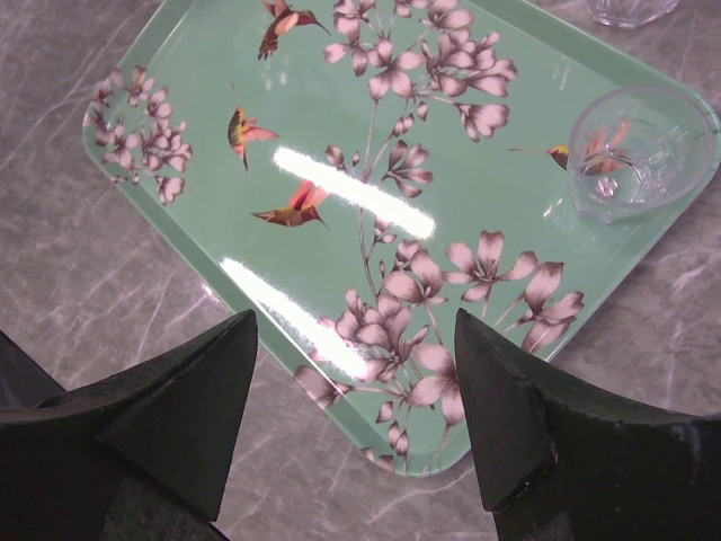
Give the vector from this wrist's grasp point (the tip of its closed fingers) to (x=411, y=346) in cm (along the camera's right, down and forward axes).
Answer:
(3.5, 3.6, 16.0)

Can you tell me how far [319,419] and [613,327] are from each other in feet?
0.691

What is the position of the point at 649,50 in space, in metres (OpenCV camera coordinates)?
(0.187, -0.145, 0.292)

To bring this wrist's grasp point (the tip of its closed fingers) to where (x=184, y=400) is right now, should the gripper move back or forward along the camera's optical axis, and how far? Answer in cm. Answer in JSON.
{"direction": "back", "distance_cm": 5.8}

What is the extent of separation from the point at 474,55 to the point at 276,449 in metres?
0.328

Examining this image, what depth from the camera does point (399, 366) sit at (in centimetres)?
31.0

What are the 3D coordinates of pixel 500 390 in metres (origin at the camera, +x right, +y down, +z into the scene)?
(0.028, 0.026, 0.094)

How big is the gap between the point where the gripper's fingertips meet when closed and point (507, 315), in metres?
0.174

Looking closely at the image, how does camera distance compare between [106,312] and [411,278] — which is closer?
[411,278]

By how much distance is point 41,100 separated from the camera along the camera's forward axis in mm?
466

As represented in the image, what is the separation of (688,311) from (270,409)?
0.954ft

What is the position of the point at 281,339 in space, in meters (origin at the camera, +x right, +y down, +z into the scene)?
(-0.067, 0.054, 0.337)

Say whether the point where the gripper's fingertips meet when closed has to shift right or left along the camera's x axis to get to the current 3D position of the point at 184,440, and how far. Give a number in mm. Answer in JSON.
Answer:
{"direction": "left", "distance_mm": 33}

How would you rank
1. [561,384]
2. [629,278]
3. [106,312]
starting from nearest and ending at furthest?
[561,384] < [629,278] < [106,312]

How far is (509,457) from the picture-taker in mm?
88

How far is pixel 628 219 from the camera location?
0.910 ft

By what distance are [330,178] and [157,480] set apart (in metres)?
0.285

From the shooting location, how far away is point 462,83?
32.3 cm

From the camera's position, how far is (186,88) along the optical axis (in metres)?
0.402

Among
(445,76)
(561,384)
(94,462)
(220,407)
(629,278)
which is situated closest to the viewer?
(94,462)

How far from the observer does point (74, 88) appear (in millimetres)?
453

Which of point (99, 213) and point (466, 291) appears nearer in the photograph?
point (466, 291)

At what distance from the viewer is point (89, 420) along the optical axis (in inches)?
2.45

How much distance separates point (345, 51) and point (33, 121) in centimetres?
35.6

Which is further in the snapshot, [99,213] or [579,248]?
[99,213]

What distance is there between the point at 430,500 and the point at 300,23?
1.264ft

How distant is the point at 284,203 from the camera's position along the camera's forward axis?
1.161 feet
